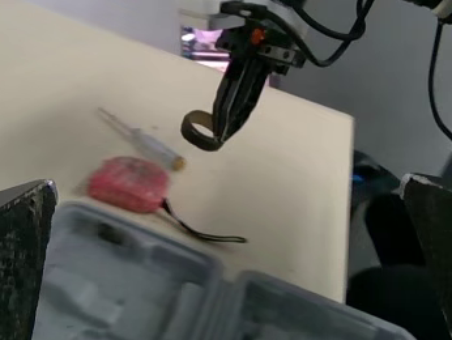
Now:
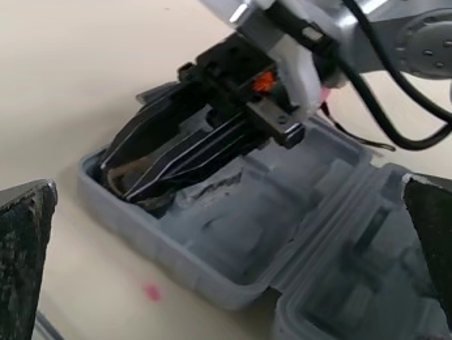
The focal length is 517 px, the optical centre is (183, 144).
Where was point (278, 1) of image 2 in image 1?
moved
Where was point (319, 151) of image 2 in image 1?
[166, 273]
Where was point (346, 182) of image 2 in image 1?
[201, 313]
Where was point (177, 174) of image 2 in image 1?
out of view
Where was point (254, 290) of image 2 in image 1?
out of view
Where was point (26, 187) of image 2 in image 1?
on the gripper
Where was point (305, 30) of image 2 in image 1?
moved
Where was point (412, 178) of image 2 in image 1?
on the gripper
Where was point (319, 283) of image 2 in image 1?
out of view
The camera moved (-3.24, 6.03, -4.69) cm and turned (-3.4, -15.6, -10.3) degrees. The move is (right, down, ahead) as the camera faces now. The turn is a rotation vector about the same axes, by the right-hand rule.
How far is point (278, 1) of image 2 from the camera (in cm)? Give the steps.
Match in image 1: it moved, so can't triangulate
Depth by eye: about 21.9 cm
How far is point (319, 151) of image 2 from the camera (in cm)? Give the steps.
Match in image 1: (166, 273)
Lens distortion: small
Corrected for the turn = (166, 273) rotated by (3.4, 15.6, 10.3) degrees = (287, 251)
Shift in y = 251 - 151 = 100 px
Pixels from centre = 251 - 144 = 107 px
Depth = (focal length * move down - pixels from centre * move ahead) / shift = (517 * 6.03 - 107 * (-4.69)) / 100 = (3117.51 - (-501.83)) / 100 = 3619.34 / 100 = 36.2 cm
